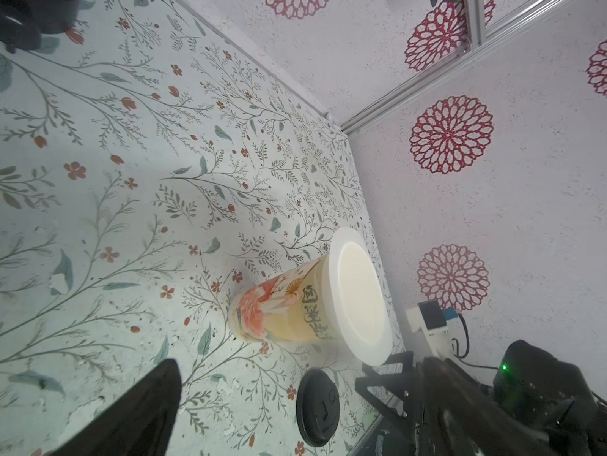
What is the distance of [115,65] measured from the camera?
0.295 m

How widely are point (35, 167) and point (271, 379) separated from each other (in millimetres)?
315

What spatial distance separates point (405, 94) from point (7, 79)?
84.4 centimetres

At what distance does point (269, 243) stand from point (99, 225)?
0.210 m

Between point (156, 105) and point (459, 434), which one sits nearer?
point (459, 434)

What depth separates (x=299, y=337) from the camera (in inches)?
9.83

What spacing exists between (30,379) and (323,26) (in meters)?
0.677

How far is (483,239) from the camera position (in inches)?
25.92

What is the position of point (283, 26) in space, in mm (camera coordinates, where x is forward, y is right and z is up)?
(538, -43, 399)

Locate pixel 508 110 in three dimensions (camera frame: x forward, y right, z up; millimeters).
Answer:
(639, 522, 281)

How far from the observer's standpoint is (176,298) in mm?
271

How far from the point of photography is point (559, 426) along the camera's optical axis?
231 mm

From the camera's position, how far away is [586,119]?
55.2 cm

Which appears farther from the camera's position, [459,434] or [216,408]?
[216,408]

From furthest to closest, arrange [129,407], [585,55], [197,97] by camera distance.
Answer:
1. [585,55]
2. [197,97]
3. [129,407]

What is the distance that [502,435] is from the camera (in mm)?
59

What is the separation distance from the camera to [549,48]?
0.596 meters

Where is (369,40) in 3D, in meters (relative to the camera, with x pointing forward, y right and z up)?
(0.613, 0.159, 0.427)

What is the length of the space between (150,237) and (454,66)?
2.772 ft

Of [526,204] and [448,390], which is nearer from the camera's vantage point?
[448,390]

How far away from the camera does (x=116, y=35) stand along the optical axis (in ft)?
1.004

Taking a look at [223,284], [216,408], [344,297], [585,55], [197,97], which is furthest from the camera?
[585,55]

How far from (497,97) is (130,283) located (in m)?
0.868
